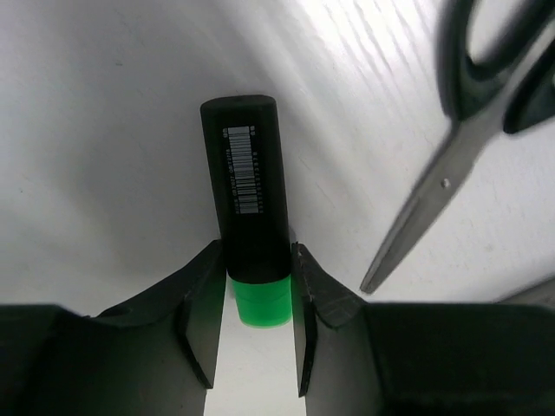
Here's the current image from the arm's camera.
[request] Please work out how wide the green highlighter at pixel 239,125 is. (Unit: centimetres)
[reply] about 2.6 cm
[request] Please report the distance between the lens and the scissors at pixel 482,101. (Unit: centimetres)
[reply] about 11.4 cm
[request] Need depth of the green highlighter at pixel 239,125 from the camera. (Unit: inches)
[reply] about 4.3 in
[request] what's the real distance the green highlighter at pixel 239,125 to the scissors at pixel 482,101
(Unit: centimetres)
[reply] about 8.3 cm
